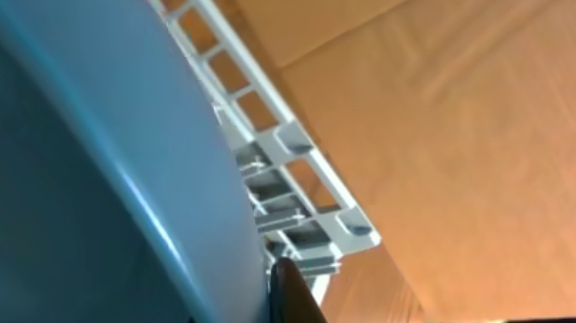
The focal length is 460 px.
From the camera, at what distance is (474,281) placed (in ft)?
1.896

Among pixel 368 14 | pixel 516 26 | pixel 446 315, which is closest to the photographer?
pixel 516 26

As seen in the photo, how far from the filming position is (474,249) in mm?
555

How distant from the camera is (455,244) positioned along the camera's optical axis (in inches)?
22.11

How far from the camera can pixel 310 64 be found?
51.7 cm

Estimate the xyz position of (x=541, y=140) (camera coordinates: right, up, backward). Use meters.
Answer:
(0.238, 0.021, -0.453)

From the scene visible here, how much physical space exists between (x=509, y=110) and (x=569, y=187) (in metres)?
0.097

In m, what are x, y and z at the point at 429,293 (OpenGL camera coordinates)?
(0.181, -0.169, -0.621)

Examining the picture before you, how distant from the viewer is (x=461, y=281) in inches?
23.10

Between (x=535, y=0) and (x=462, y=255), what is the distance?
30.1 cm

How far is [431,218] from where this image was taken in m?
0.557

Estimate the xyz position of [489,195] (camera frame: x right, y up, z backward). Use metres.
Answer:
(0.212, -0.035, -0.507)

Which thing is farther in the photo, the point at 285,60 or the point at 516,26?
the point at 285,60

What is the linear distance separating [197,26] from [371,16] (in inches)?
7.54

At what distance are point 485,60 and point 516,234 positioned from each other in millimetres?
201

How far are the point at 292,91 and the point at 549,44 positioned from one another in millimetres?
261

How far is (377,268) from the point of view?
0.587 meters

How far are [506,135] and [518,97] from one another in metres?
0.042

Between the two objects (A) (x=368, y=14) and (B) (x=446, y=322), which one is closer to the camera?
(A) (x=368, y=14)

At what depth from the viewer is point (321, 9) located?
18.71 inches

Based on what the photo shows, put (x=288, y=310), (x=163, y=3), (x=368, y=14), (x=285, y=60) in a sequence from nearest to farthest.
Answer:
1. (x=288, y=310)
2. (x=163, y=3)
3. (x=368, y=14)
4. (x=285, y=60)

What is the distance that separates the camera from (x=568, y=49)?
40.1 cm

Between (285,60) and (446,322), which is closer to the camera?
(285,60)
